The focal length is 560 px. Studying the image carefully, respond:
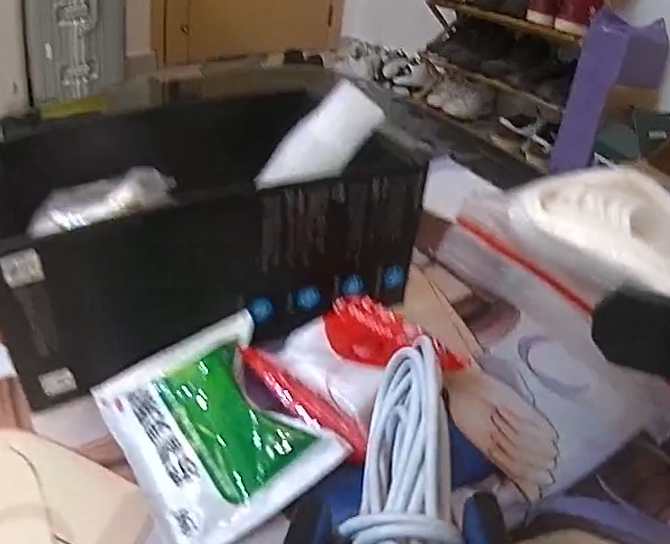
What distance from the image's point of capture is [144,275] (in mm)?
190

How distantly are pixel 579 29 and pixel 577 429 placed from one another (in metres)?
1.464

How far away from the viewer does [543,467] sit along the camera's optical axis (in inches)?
7.55

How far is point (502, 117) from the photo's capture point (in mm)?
1812

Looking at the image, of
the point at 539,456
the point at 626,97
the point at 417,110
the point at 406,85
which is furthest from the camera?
the point at 406,85

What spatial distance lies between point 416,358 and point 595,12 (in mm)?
1547

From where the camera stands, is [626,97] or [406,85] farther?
[406,85]

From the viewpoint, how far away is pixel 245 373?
20.4 cm

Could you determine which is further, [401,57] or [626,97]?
[401,57]

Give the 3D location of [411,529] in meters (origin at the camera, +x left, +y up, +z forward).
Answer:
(-0.015, -0.050, 0.101)

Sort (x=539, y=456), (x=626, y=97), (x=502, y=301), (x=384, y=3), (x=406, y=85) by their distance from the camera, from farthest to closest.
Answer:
(x=384, y=3)
(x=406, y=85)
(x=626, y=97)
(x=502, y=301)
(x=539, y=456)

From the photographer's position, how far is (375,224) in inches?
9.09

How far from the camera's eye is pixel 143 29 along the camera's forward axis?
2165 mm

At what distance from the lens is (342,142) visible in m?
0.239

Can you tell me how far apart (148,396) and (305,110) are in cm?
18.4

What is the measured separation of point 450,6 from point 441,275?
1.696 meters

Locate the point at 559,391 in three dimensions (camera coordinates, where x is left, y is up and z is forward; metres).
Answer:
(-0.099, -0.051, 0.227)

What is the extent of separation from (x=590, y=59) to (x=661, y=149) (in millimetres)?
326

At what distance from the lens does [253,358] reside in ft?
0.673

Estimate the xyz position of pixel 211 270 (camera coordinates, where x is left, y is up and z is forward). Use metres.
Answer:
(0.046, 0.002, 0.204)

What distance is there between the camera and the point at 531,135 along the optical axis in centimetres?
160.6

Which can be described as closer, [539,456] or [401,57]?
[539,456]

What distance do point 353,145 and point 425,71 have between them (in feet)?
6.271
